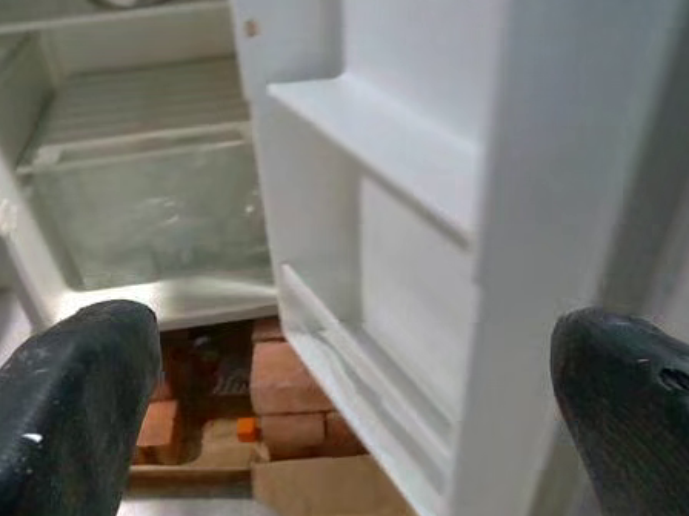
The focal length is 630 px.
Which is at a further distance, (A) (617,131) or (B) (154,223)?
(B) (154,223)

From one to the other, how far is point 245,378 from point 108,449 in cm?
101.0

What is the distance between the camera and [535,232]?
345mm

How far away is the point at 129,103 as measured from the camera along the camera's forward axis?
2.858 ft

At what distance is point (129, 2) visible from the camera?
2.331ft

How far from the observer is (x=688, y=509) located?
67 mm

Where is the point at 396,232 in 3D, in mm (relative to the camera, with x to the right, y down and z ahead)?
(49, -24, 602)

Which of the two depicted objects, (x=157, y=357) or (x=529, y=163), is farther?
(x=529, y=163)

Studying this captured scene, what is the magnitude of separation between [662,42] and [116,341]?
0.965 ft

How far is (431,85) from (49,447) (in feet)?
1.47

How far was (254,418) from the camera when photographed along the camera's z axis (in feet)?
3.21

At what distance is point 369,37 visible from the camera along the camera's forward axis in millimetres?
533

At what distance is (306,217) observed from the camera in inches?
26.35

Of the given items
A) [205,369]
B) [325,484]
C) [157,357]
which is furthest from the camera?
[205,369]

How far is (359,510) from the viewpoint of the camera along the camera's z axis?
2.802 ft

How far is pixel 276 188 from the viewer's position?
0.65m

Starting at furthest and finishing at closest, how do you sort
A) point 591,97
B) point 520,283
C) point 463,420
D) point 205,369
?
point 205,369 > point 463,420 > point 520,283 > point 591,97

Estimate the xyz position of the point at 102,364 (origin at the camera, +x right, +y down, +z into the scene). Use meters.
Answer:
(-0.030, 0.013, 0.075)

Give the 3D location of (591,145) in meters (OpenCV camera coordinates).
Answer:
(0.122, -0.056, 0.316)

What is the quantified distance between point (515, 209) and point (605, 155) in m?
0.05

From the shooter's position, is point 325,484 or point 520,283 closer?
point 520,283

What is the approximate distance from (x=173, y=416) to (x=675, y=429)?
95.2 cm

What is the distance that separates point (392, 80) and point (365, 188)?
0.459 ft
